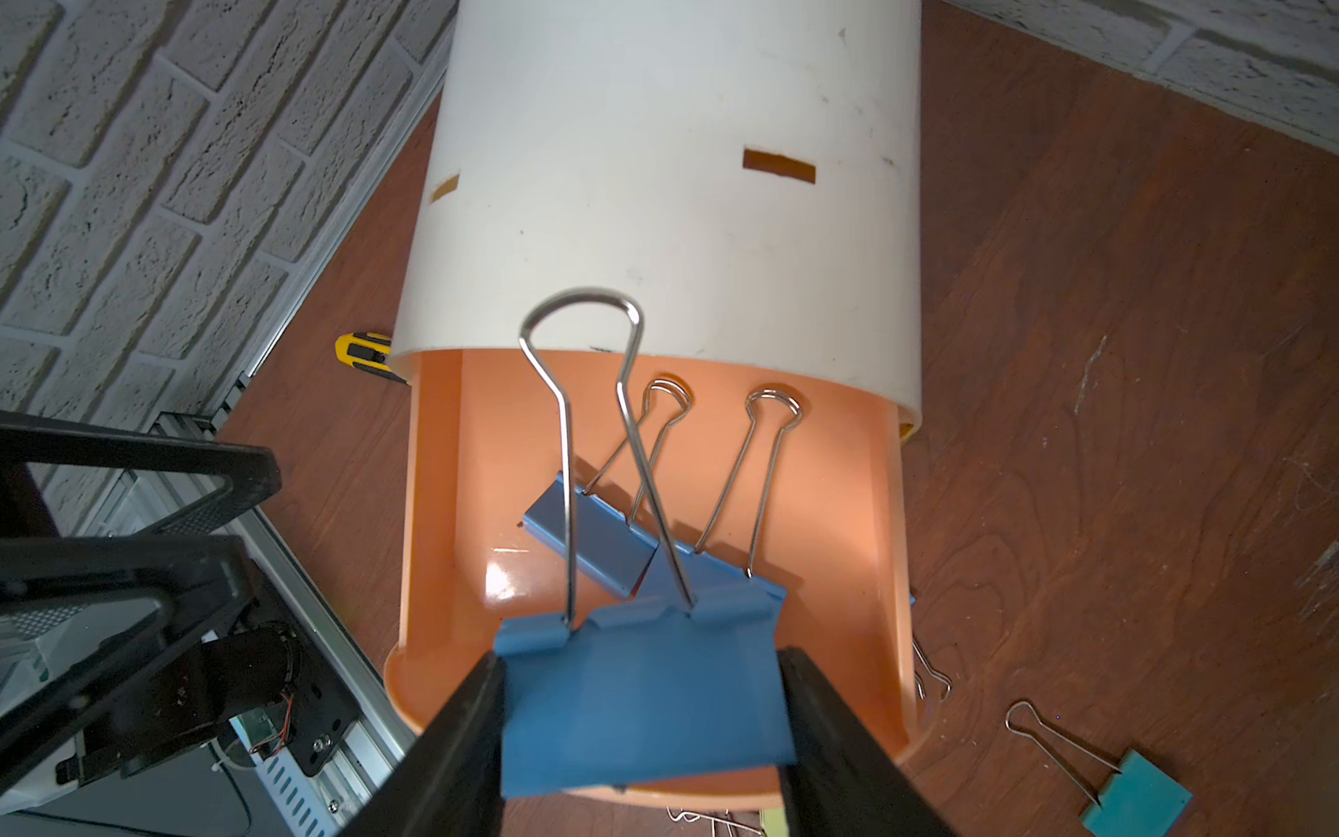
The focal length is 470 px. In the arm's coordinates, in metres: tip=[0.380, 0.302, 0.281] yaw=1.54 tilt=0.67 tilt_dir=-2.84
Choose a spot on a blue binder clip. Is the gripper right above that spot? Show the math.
Blue binder clip: at (602, 716)
Spot straight below the gripper: (652, 679)
Error right in the picture ~ -0.004 m
Error up in the picture ~ 0.001 m
Picture right, in the arm's axes = (cos(yaw), sin(yaw)) = (cos(1.54), sin(1.54)) = (0.031, 1.000)
Picture up, in the arm's axes = (-sin(yaw), cos(yaw)) = (-1.000, 0.031)
Move = error right * picture right + error up * picture up = -0.004 * (0.031, 1.000) + 0.001 * (-1.000, 0.031) = (-0.001, -0.004) m
Goal = tip + move = (0.380, 0.302) + (-0.001, -0.004) = (0.379, 0.298) m
Distance to move = sqrt((-0.001)**2 + (-0.004)**2) = 0.004 m
Lined up (within 0.02 m)? 0.004 < 0.02, so yes
